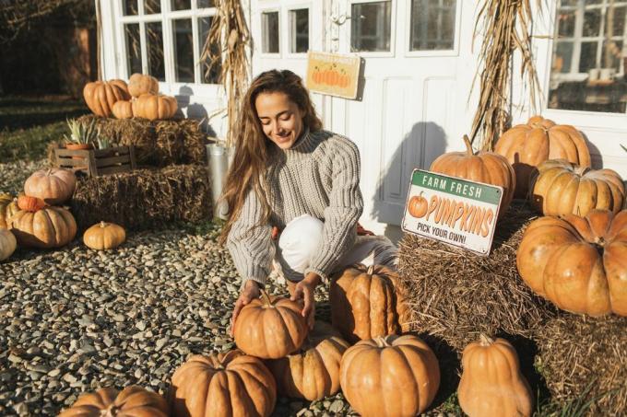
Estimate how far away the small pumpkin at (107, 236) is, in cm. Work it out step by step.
Endpoints: (82, 236), (126, 236)
Actual span ~ 36.5 cm
Apparent span = 126 - 82 = 44 px
Focal length ~ 520 px
Depth = focal length * actual span / apparent span = 520 * 36.5 / 44 = 431.4 cm
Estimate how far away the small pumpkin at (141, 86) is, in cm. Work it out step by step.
Endpoints: (127, 85), (159, 85)
Actual span ~ 36.4 cm
Apparent span = 159 - 127 = 32 px
Depth = focal length * actual span / apparent span = 520 * 36.4 / 32 = 591.5 cm
